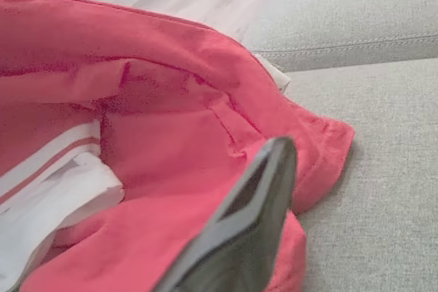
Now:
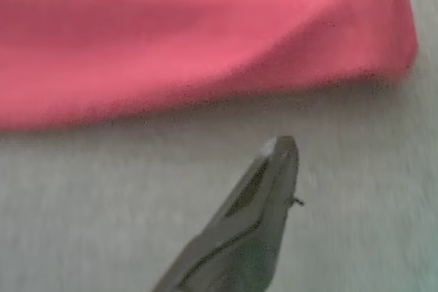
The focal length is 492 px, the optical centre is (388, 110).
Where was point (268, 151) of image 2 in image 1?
on the gripper
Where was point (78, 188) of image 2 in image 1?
out of view
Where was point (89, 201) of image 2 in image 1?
out of view
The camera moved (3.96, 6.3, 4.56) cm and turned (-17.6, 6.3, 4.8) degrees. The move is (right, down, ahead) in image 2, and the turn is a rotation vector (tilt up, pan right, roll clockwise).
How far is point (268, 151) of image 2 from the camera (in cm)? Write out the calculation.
In image 1: it moves with the camera, so can't triangulate
Depth ≈ 10.2 cm
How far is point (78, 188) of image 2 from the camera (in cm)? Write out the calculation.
In image 1: out of view, so can't triangulate
Depth ≈ 13.8 cm
